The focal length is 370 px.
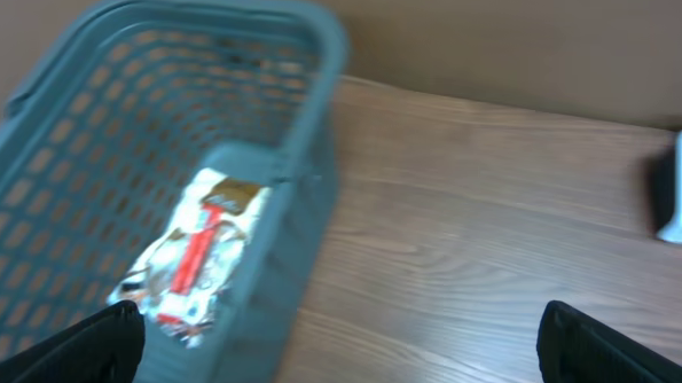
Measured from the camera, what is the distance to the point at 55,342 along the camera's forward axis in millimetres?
68

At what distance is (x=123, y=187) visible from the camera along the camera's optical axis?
18.07 inches

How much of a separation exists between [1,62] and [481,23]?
23.11 inches

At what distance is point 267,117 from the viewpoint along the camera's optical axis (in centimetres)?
49.1

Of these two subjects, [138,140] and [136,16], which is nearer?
[136,16]

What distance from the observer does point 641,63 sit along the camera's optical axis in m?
0.45

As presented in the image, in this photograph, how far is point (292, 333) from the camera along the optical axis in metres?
0.48

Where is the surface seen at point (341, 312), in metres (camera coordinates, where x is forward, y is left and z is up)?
(0.487, 0.000, -0.158)

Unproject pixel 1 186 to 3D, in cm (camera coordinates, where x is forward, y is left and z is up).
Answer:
(33.5, 31.3, 0.5)

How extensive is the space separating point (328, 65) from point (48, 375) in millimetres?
269

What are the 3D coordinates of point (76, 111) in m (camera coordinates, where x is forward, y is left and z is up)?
(0.385, 0.280, 0.084)

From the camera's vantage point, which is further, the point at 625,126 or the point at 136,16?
the point at 625,126

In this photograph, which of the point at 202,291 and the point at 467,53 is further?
the point at 467,53

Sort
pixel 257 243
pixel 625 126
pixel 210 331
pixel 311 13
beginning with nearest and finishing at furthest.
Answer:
pixel 210 331
pixel 257 243
pixel 311 13
pixel 625 126

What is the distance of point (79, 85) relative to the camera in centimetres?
38.3

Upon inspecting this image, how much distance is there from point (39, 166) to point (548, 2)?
57.8cm

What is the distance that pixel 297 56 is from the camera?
1.205 feet

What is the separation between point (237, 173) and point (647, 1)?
21.05 inches

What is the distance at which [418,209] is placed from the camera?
1.735 ft

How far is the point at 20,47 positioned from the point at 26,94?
157 millimetres

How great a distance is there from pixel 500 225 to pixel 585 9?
271 millimetres

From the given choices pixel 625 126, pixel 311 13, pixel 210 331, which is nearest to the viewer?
pixel 210 331

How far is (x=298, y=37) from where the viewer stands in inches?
13.49
